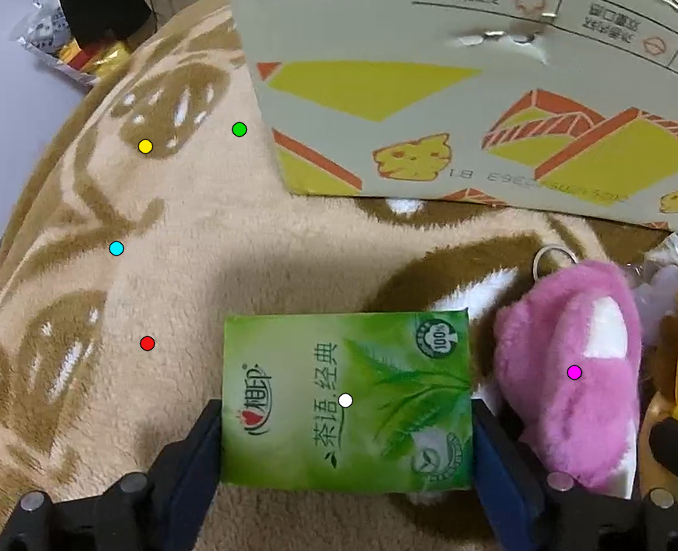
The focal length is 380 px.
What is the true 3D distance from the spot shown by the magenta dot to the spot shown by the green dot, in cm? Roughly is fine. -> 19
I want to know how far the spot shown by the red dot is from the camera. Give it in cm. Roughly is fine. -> 14
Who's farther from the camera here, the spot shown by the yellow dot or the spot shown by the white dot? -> spot shown by the yellow dot
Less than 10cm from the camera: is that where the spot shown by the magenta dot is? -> Yes
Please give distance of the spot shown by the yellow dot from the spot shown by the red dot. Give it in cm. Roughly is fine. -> 14
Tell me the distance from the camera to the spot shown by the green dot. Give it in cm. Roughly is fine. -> 19
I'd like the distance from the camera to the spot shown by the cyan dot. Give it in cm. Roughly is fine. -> 18
